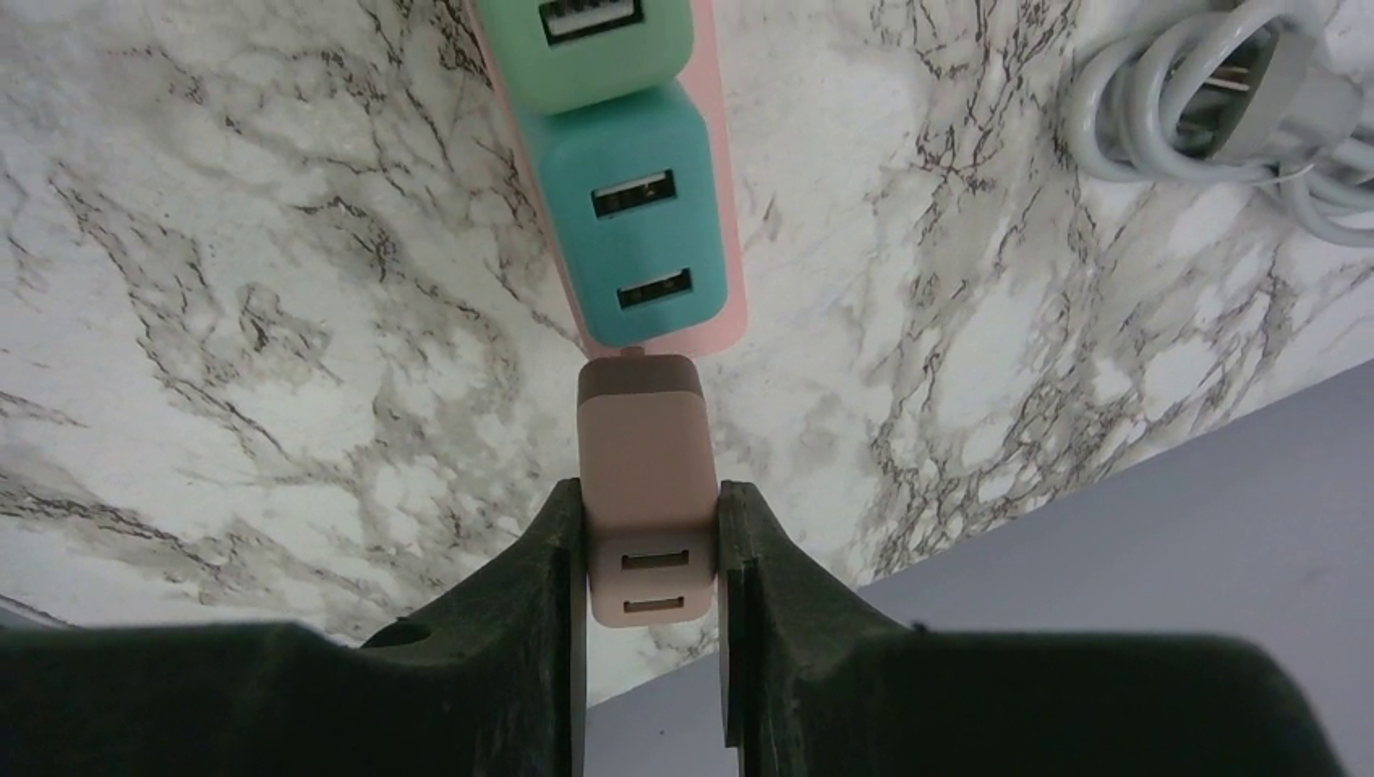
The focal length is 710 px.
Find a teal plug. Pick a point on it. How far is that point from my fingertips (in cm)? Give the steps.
Where the fingertips would meet: pixel (659, 480), depth ~ 14.9 cm
Teal plug: pixel (618, 152), depth ~ 9.8 cm
Forward = object depth - fingertip depth = 9.8 - 14.9 = -5.1 cm
Right of the fingertips ~ -0.3 cm
Down from the fingertips ~ -5.2 cm
Total distance = sqrt(forward**2 + right**2 + down**2) = sqrt((-5.1)**2 + (-0.3)**2 + (-5.2)**2) = 7.3 cm
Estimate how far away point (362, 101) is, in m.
0.150
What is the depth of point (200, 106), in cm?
14.2
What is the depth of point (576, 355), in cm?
21.5
